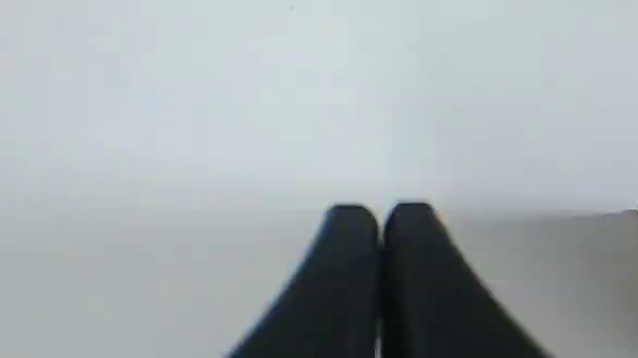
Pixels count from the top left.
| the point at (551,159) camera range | 50.4 cm |
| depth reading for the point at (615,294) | 42.8 cm |
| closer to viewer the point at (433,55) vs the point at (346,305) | The point at (346,305) |
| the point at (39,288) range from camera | 37.5 cm |
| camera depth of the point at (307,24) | 57.4 cm |
